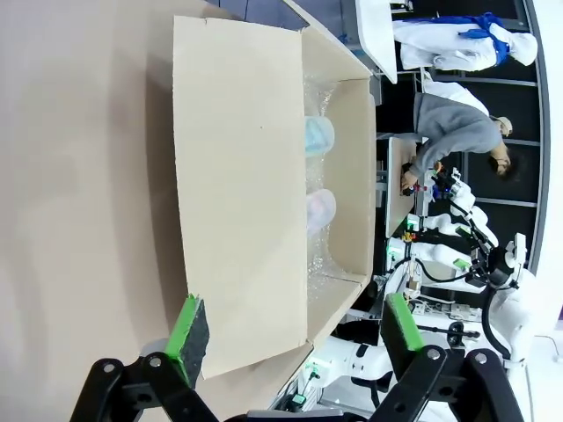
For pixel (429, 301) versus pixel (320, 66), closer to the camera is pixel (320, 66).
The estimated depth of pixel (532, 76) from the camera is 3.12 meters.
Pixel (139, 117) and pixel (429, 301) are 5.06 meters apart.
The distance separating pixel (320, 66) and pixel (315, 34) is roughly 0.11 meters.
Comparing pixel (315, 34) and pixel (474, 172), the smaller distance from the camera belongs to pixel (315, 34).
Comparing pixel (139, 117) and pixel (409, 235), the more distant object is pixel (409, 235).
